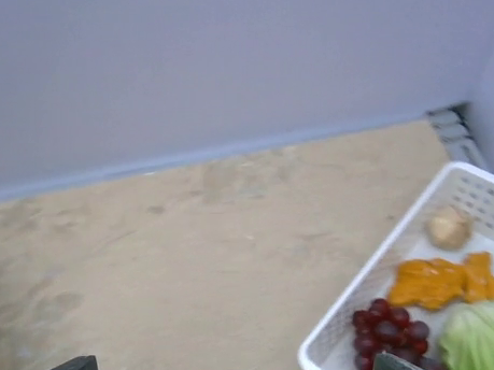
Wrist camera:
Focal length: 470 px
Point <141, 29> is 19.6 cm above the tabletop.
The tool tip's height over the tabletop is 34.8 cm.
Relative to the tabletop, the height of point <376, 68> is 8.2 cm.
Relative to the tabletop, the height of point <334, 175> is 0.0 cm.
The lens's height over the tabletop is 48.8 cm.
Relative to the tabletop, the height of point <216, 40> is 16.6 cm.
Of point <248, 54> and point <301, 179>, point <248, 54> is higher.
